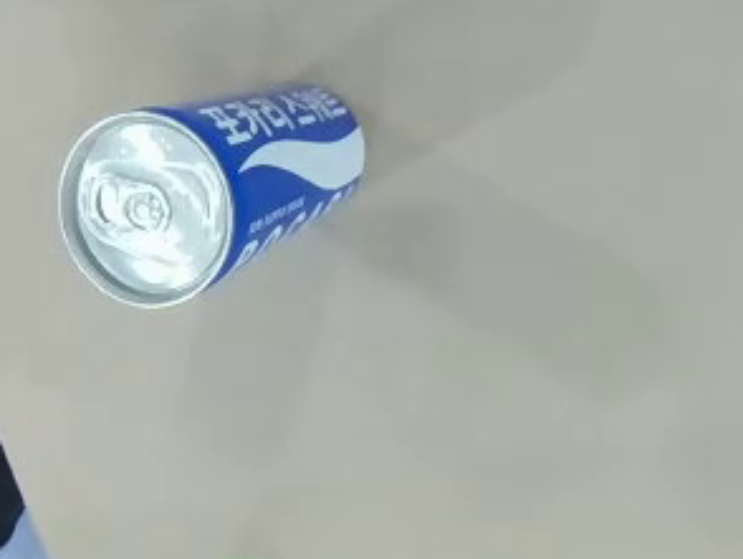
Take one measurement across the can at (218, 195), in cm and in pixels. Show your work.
Actual size ≈ 4.6 cm
Endpoints: (174, 107), (250, 259)
Size in the image = √((250 - 174)² + (259 - 107)²) = 170 px
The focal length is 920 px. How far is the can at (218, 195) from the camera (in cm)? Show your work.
Depth = focal length × actual size / size in the image = 920 × 4.6 / 170 = 24.9 cm
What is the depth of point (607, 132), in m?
0.328
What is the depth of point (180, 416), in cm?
39.2
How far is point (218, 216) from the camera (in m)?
0.228
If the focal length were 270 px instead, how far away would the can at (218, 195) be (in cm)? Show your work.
Depth = focal length × actual size / size in the image = 270 × 4.6 / 170 = 7.3 cm
